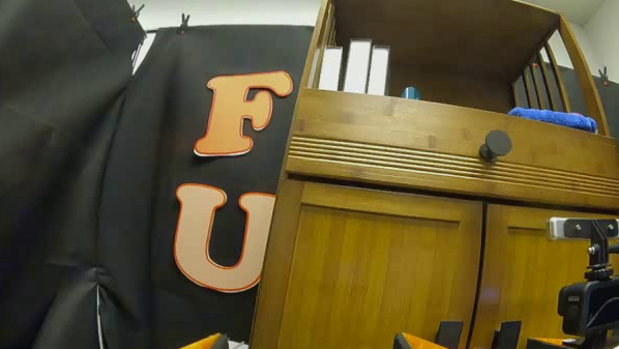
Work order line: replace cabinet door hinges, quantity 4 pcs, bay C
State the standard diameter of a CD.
A standard CD is 12 centimetres in diameter.
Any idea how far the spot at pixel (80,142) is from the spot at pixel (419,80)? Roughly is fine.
100 cm
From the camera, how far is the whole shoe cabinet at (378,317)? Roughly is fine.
38 cm
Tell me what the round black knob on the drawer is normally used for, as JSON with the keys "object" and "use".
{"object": "round black knob", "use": "pulling the drawer open and pushing it shut"}
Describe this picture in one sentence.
A tilted, low view shows a wooden cabinet with an open shelf on top, standing beside black sheeting that carries the large orange letters F and U.
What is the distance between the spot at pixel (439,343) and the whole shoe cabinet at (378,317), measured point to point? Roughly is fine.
9 cm
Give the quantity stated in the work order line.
4 pcs
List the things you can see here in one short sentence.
There is a wooden cabinet, black sheeting, two big letters, three white upright objects, a folded blue cloth and a black camera-like device.
